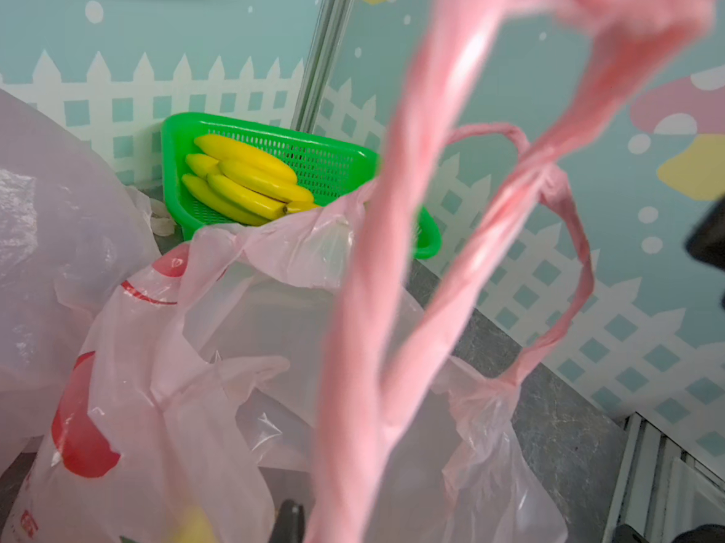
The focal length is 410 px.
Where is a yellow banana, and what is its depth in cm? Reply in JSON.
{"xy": [217, 145], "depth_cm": 58.4}
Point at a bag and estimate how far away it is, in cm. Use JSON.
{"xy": [0, 225], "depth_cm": 24.0}
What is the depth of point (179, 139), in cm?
58.1
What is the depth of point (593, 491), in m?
0.493
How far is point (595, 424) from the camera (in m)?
0.575
